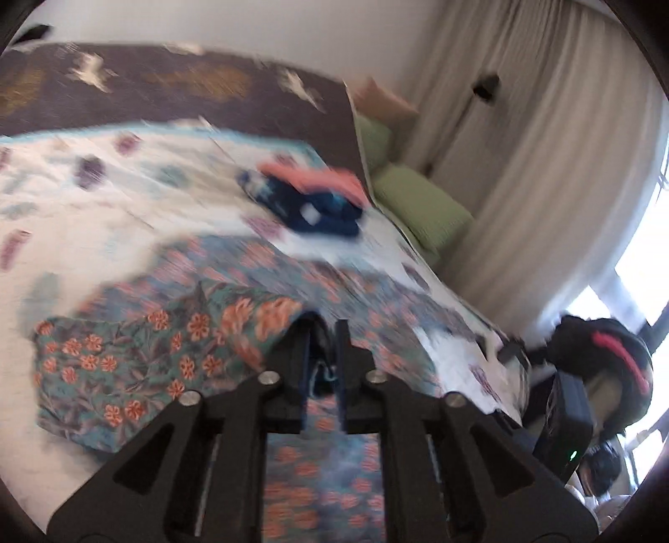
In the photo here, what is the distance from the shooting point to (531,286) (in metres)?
0.98

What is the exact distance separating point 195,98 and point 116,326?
2.938 feet

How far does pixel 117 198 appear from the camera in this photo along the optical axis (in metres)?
0.47

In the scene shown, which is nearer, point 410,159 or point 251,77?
point 251,77

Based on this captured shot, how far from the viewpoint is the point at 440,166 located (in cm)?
128.4

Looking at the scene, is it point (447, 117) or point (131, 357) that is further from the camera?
point (447, 117)

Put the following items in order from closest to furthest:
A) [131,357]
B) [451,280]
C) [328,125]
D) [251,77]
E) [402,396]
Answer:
1. [402,396]
2. [131,357]
3. [251,77]
4. [328,125]
5. [451,280]

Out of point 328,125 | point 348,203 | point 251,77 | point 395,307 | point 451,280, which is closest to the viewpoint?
point 395,307

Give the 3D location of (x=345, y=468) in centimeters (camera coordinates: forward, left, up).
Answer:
(20.3, -2.2, -21.1)

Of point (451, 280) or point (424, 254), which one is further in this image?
point (451, 280)

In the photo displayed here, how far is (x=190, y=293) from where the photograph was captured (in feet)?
1.00

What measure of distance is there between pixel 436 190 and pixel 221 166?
1006mm

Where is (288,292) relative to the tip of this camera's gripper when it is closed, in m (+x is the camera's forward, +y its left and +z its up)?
(0.255, 0.053, -0.007)

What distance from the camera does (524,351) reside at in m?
0.44

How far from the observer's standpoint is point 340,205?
1.740 feet

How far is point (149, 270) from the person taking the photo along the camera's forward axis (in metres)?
0.30

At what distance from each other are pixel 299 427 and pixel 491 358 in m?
0.66

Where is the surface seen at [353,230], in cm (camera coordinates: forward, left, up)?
(59.5, -6.8, 7.9)

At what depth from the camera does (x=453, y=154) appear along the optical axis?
1.21 meters

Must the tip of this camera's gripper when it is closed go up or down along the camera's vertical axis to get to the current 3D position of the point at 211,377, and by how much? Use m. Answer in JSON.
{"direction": "down", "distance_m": 0.084}

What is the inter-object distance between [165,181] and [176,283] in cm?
43.3

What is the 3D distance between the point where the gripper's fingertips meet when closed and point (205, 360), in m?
0.19

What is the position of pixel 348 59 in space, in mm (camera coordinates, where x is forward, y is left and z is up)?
(1125, -140, 1175)

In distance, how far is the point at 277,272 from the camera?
1.308 feet

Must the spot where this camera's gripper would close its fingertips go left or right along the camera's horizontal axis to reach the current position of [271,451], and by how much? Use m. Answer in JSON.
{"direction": "left", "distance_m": 0.051}

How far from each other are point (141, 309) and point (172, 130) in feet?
2.19

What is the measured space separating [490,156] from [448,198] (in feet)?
1.17
